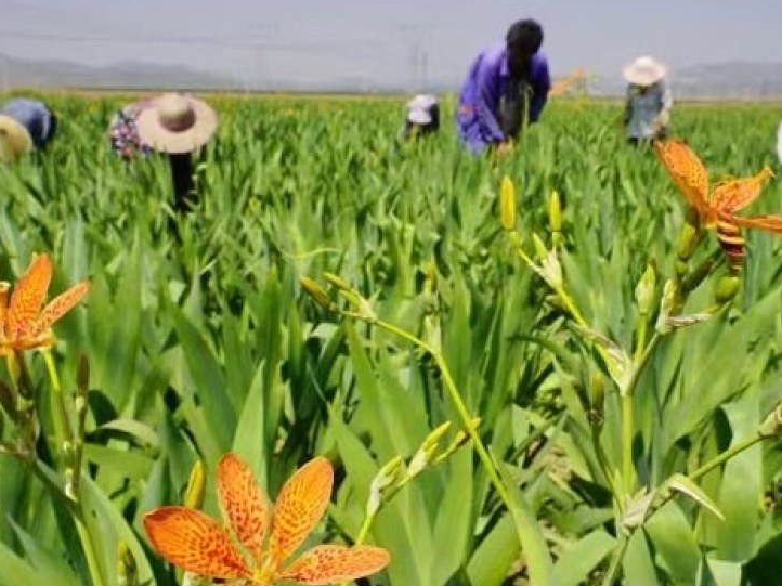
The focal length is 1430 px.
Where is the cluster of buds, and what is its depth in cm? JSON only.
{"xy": [415, 464], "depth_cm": 37.3}
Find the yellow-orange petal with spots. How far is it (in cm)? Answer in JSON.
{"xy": [336, 564], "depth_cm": 31.6}
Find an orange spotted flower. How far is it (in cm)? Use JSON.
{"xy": [260, 564], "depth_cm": 32.3}
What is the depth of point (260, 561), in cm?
32.3
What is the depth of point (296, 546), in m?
0.323
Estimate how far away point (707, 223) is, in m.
0.381
